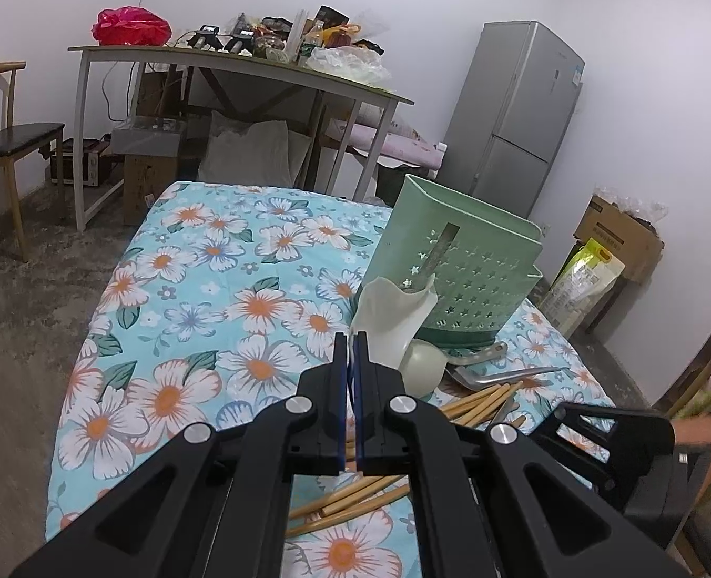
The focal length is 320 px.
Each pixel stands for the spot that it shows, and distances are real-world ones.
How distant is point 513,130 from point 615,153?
2.483ft

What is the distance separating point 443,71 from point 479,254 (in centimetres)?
233.9

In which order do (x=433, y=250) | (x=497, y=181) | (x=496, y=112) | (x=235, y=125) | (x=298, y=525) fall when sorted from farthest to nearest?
(x=497, y=181) → (x=496, y=112) → (x=235, y=125) → (x=433, y=250) → (x=298, y=525)

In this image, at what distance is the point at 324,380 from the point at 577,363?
0.432 m

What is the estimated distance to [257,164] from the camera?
1.391 metres

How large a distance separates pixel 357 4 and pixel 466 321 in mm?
2260

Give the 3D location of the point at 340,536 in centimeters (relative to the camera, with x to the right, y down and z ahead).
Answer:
(-0.8, 14.2, 14.5)

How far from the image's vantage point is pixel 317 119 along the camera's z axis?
64.32 inches

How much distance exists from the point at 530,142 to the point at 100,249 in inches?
95.67

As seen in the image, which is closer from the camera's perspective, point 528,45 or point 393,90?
point 528,45

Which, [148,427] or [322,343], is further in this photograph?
[322,343]

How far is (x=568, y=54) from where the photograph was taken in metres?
1.388

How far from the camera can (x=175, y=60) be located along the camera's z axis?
0.681m

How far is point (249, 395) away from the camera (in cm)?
19.8

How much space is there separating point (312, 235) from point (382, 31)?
192.5 cm

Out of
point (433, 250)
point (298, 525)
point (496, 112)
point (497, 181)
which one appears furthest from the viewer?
point (497, 181)

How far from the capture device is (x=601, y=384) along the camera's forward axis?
120.9cm

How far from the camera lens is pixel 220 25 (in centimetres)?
143.0

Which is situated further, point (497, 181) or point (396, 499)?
point (497, 181)

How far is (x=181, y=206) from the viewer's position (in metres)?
0.381

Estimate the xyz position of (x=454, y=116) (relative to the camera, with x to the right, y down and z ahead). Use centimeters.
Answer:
(75.3, -128.5, 210.5)

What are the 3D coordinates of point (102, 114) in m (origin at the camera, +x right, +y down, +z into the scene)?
(-1.524, -1.005, 1.276)

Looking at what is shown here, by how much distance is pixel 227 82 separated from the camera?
147.8 cm
